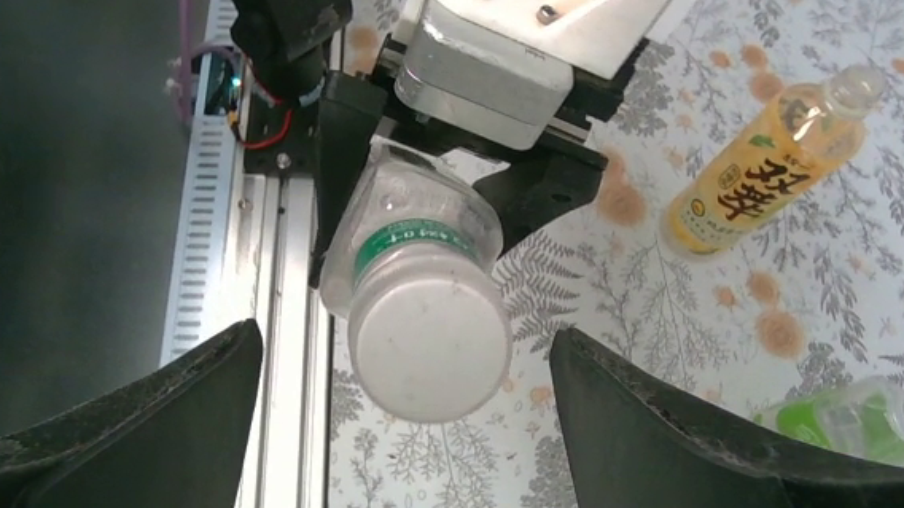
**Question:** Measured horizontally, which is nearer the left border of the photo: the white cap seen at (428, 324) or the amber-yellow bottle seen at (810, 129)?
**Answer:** the white cap

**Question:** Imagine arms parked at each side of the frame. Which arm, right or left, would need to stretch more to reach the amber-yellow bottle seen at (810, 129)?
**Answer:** left

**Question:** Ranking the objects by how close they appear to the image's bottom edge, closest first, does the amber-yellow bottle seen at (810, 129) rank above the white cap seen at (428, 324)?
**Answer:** no

